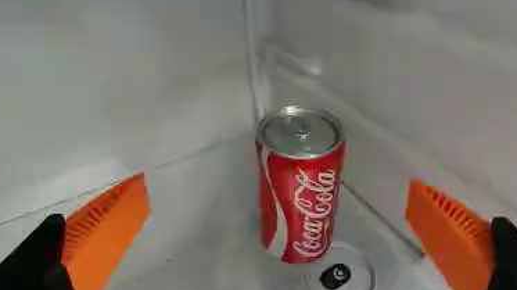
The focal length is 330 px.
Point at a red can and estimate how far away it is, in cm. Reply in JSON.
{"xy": [300, 188], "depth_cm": 19.7}
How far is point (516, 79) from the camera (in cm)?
15.7
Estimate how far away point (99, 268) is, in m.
0.13
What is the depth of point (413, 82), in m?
0.21
